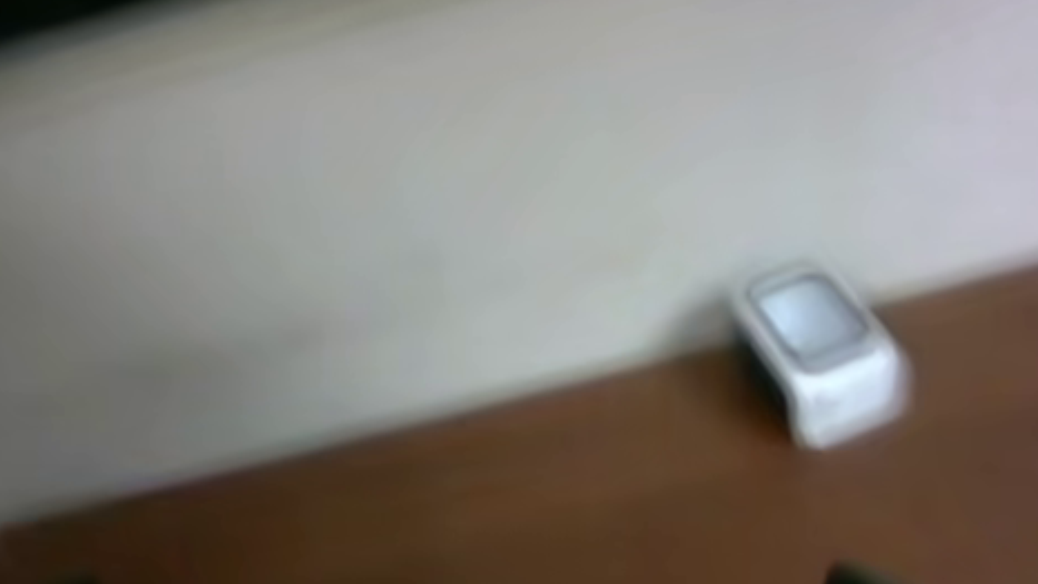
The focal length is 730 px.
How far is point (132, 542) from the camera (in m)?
0.671
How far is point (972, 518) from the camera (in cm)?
51.0
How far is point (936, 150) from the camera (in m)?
0.584
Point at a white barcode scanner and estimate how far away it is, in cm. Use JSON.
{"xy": [818, 348], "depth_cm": 56.6}
